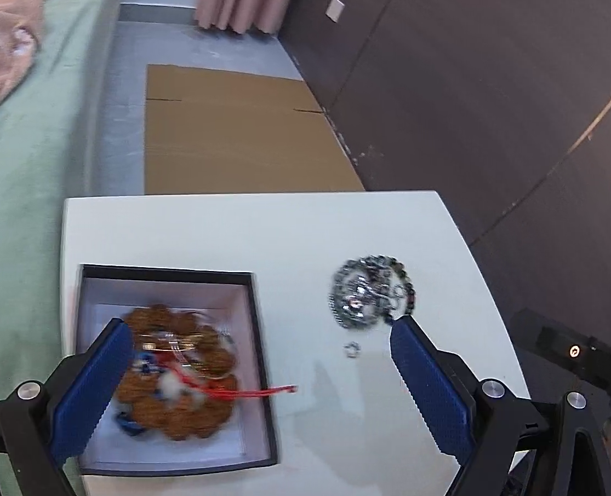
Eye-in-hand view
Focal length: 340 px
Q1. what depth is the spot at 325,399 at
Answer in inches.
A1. Roughly 10 inches from the viewpoint.

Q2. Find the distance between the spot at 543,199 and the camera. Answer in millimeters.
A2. The depth is 596 millimeters.

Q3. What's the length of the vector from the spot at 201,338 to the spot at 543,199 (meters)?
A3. approx 0.72 meters

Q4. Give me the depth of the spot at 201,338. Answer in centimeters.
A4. Estimated at 21 centimeters.

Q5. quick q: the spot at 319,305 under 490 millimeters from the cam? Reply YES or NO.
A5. YES

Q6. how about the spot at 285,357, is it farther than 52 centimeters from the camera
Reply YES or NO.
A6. NO

